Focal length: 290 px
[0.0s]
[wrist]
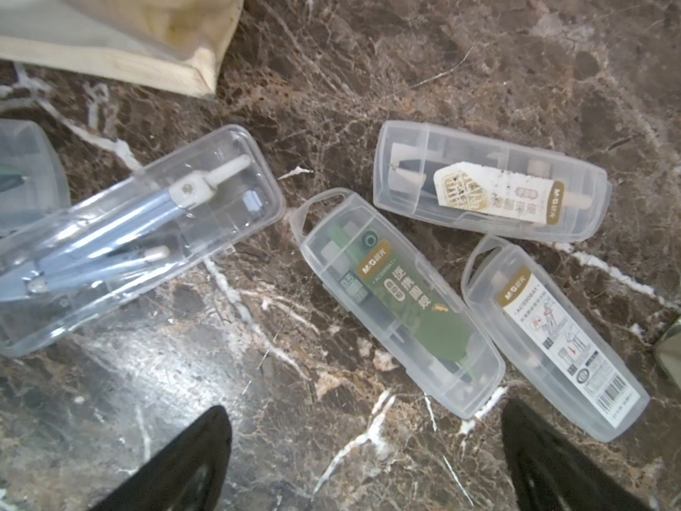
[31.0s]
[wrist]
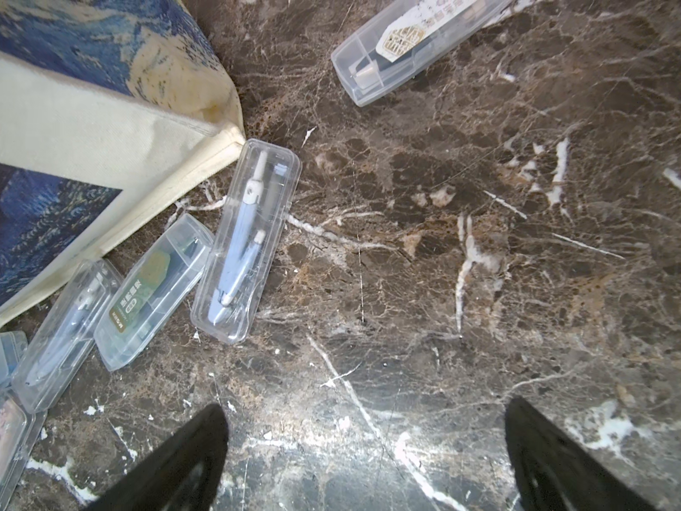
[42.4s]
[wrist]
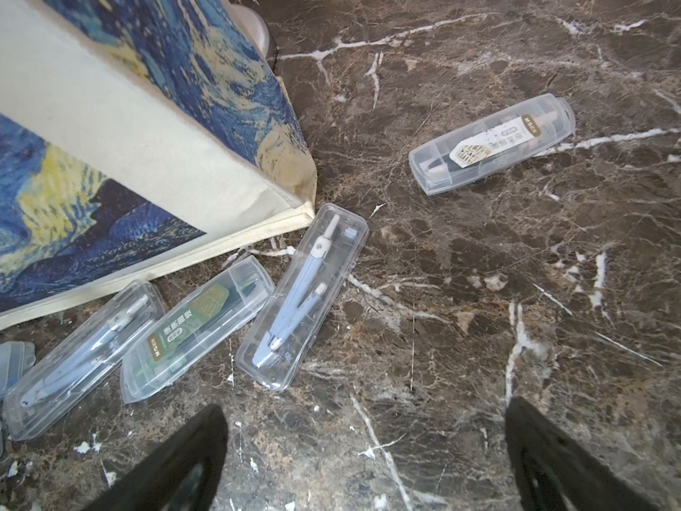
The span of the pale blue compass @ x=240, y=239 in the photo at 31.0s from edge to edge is 4.7 cm.
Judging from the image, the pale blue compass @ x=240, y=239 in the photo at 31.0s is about 13.9 cm long.
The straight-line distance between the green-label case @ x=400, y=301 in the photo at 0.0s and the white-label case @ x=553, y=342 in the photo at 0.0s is 9.0 cm.
